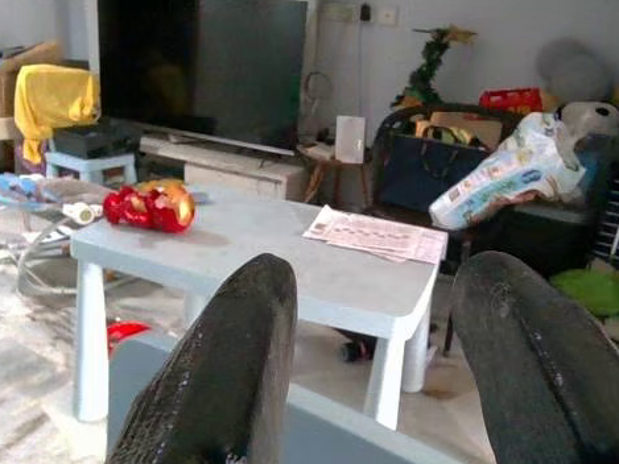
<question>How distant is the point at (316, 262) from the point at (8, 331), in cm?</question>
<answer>Approx. 98.5 centimeters</answer>
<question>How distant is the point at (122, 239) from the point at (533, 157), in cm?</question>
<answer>Approx. 101.8 centimeters</answer>
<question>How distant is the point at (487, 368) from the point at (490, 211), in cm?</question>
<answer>Approx. 145.8 centimeters</answer>
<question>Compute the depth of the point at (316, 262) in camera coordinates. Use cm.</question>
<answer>Approx. 106.8 centimeters</answer>
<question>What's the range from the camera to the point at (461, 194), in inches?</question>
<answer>Approx. 56.7 inches</answer>
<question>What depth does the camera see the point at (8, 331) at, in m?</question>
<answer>Approx. 1.518 meters</answer>
